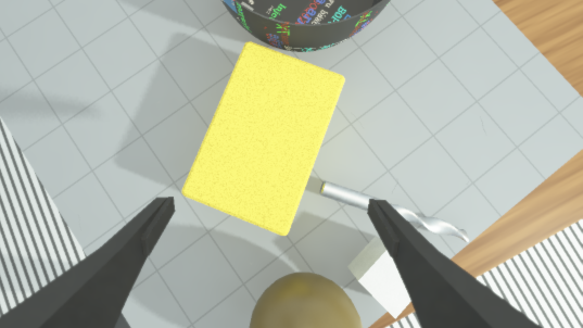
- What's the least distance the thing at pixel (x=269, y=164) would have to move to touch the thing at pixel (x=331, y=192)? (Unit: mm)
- Roughly 13 mm.
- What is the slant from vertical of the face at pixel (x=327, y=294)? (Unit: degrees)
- Roughly 26 degrees.
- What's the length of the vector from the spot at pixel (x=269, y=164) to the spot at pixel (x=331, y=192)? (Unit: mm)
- Roughly 52 mm.
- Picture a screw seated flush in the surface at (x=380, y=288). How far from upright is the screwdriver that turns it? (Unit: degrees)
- Roughly 0 degrees.
